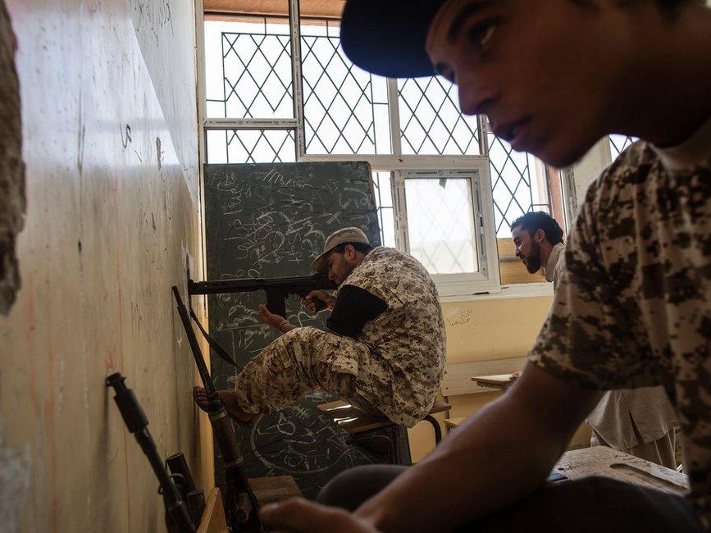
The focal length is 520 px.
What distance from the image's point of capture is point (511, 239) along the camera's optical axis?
13.0 feet

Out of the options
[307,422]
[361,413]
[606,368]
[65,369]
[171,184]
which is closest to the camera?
[65,369]

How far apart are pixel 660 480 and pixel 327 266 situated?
4.91 ft

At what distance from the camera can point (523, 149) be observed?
59cm

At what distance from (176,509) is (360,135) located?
343 centimetres

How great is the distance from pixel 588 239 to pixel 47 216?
2.02 feet

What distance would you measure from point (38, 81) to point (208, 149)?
328 centimetres

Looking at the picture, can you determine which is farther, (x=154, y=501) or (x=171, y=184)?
(x=171, y=184)

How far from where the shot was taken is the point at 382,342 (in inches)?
77.1

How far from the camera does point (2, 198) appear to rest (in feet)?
1.25

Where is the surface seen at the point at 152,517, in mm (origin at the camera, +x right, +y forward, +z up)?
(-376, 961, -465)

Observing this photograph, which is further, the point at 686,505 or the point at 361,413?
the point at 361,413

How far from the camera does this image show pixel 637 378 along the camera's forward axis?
2.19ft

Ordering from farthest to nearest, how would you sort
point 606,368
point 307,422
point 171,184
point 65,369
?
point 307,422, point 171,184, point 606,368, point 65,369

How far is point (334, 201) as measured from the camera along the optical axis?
329cm

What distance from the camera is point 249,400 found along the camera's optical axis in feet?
6.46

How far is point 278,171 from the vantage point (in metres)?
3.30

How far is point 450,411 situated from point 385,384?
1.76m

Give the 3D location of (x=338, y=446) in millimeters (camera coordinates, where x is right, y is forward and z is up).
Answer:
(-93, 2788, -966)

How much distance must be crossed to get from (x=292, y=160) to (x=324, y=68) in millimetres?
757

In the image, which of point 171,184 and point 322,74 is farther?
point 322,74

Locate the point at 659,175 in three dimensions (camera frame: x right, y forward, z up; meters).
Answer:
(0.34, 0.58, 0.10)

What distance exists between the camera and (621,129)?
565 millimetres
